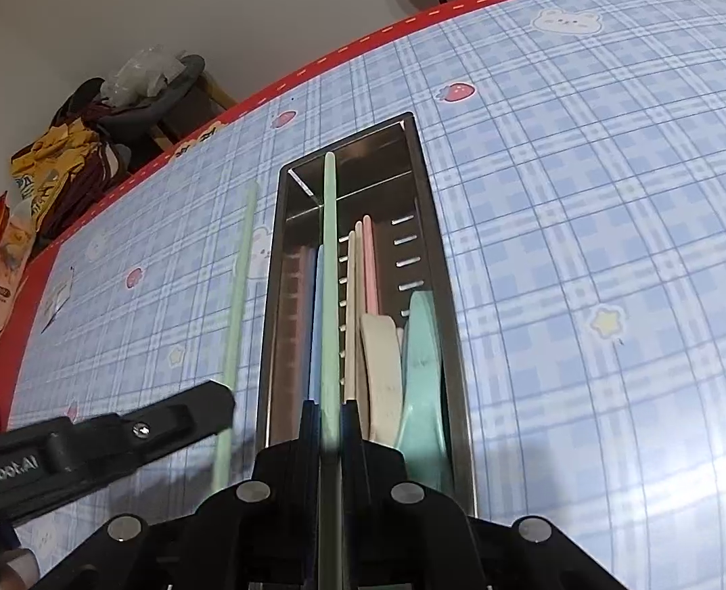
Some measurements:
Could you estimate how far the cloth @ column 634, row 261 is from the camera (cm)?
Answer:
17.3 cm
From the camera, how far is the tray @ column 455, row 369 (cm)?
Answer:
15.2 cm
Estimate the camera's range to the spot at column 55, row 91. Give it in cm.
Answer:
94.1 cm
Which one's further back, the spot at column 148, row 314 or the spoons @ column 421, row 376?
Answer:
the spot at column 148, row 314
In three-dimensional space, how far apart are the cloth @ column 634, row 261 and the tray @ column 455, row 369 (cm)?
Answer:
11.1 cm
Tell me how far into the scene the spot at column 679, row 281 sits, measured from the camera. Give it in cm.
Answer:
15.7 cm
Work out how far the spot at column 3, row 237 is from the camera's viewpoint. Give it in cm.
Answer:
62.9 cm
